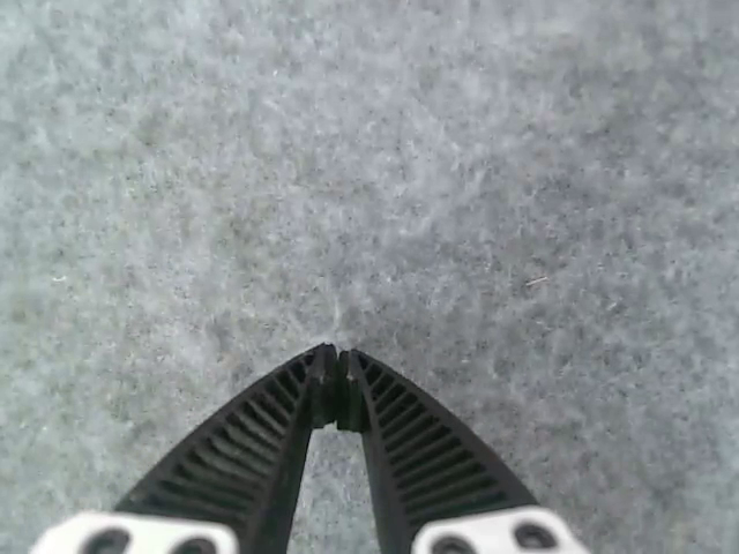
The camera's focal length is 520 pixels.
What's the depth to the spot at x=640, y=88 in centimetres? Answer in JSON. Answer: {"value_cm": 14.7}
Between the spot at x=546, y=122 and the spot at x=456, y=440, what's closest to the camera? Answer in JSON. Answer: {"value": "spot at x=456, y=440"}
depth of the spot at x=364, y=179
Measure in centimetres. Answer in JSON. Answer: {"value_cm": 14.6}
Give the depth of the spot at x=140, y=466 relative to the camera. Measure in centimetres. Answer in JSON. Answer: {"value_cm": 13.9}
